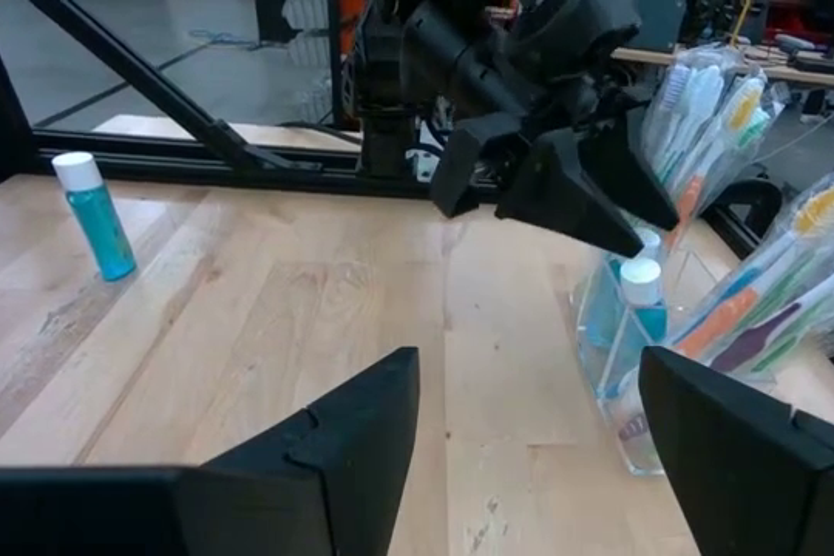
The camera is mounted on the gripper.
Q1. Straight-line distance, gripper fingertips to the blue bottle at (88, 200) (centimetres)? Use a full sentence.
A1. The separation between the fingertips and the blue bottle at (88, 200) measures 37.0 centimetres.

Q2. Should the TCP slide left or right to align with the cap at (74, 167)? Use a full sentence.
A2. From the hand's current position, the cap at (74, 167) is to the left.

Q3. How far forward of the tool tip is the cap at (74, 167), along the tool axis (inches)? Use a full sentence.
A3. The fingertips would draw even with the cap at (74, 167) after a forward move of 9.3 inches.

